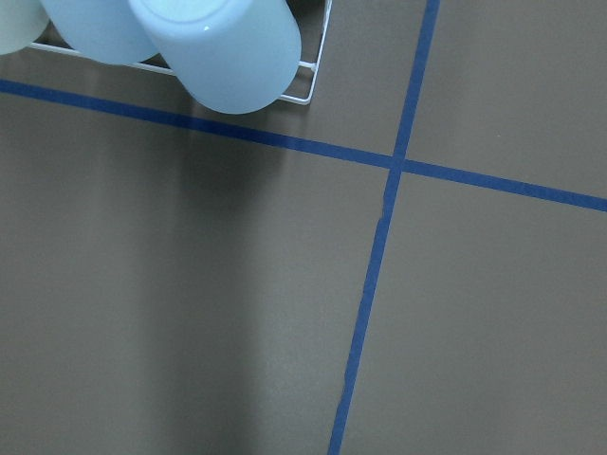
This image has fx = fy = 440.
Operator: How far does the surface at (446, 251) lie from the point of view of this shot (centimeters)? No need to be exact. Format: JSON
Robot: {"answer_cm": 35}
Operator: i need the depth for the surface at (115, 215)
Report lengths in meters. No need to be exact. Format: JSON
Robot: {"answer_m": 0.35}
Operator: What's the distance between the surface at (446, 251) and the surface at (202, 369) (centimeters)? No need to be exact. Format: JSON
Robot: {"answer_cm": 22}
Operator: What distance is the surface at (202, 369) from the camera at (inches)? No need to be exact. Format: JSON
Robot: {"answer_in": 14}
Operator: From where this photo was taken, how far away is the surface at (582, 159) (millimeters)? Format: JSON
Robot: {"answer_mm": 343}
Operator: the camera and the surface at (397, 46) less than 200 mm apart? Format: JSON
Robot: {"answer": false}
